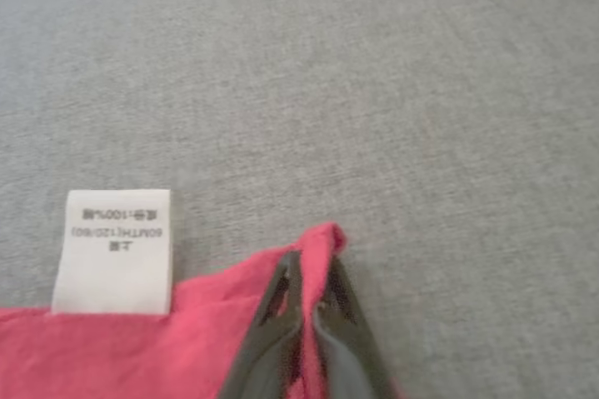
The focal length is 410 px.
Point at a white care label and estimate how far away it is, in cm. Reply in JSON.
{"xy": [113, 276], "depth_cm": 10.8}
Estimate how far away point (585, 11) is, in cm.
14.5
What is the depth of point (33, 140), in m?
0.15
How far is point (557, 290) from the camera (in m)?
0.10
